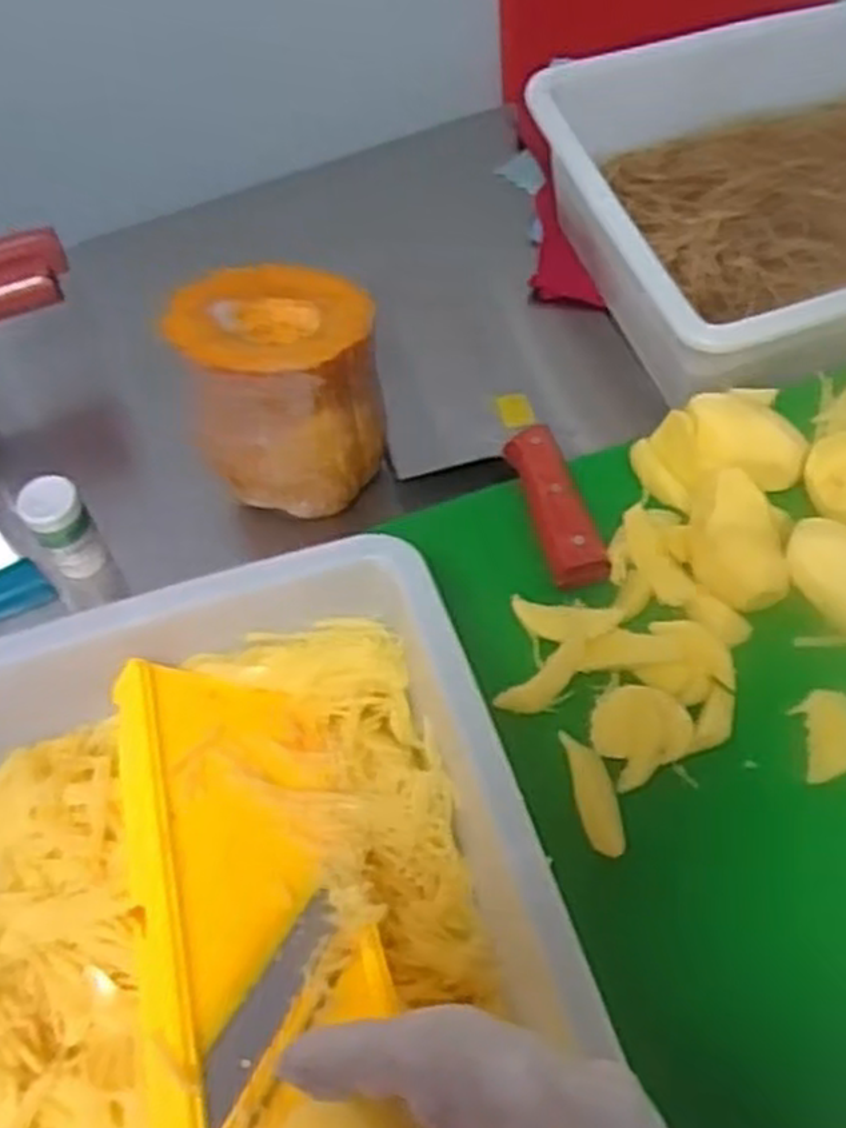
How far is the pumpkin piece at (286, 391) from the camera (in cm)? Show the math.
Opposite edges: (288, 264), (288, 516)
Real span ≈ 15.1 cm
Span in pixels = 516 − 264 = 252 px
Focal length ≈ 1020 px
Distance from the camera = focal length × real span / span in pixels = 1020 × 15.1 / 252 = 61.1 cm
